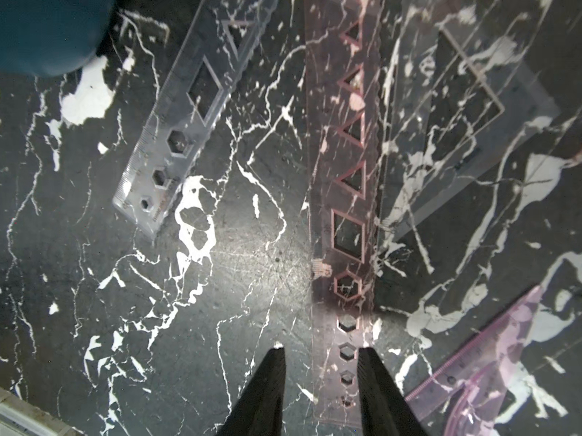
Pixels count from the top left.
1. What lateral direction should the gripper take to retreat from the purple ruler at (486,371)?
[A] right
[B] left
B
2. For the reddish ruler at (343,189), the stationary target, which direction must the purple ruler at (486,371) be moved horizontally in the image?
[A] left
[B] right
A
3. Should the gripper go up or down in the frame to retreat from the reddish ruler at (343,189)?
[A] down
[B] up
A
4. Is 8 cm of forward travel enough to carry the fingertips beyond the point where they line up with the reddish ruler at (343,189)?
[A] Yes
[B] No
A
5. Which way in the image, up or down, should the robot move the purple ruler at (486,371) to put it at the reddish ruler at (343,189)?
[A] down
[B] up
B
